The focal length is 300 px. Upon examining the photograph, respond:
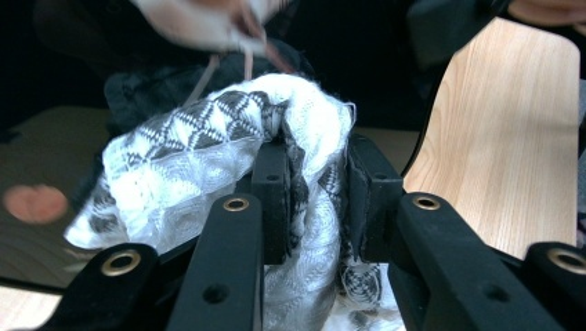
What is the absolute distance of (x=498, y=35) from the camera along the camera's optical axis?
33.1 centimetres

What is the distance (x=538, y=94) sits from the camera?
0.28 metres

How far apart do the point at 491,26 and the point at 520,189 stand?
0.21 metres

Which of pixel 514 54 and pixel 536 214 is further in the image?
pixel 514 54

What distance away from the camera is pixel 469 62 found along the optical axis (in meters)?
0.31

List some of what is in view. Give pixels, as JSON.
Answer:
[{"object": "white patterned cloth", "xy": [208, 151]}]

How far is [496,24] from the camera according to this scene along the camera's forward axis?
34.3cm

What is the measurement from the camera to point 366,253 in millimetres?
72

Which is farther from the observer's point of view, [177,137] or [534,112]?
[534,112]

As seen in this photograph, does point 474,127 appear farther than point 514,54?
No

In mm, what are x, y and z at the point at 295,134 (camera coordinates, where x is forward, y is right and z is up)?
(77, 1, 8)

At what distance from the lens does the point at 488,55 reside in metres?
0.31

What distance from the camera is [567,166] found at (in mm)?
243

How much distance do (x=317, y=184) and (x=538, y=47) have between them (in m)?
0.38

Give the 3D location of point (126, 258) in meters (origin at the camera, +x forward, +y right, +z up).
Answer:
(0.059, -0.033, -0.018)

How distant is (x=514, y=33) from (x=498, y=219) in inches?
9.61

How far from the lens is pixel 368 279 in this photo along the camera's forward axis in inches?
2.94

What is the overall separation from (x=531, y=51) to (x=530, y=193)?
18.4cm
